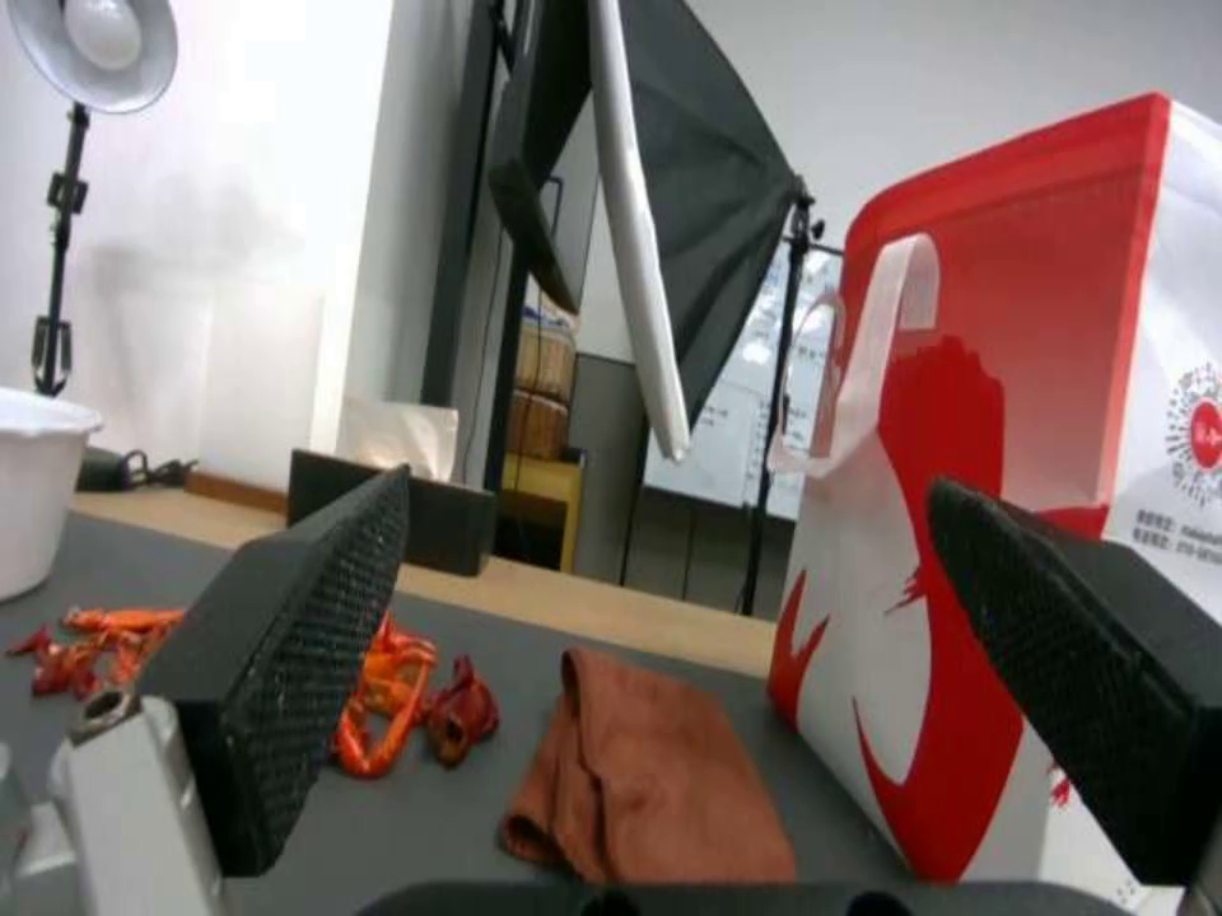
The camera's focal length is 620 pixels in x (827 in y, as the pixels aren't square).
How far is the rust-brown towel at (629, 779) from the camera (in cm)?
31.4
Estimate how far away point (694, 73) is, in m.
1.061
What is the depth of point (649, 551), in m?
2.847
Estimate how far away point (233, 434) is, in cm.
85.8
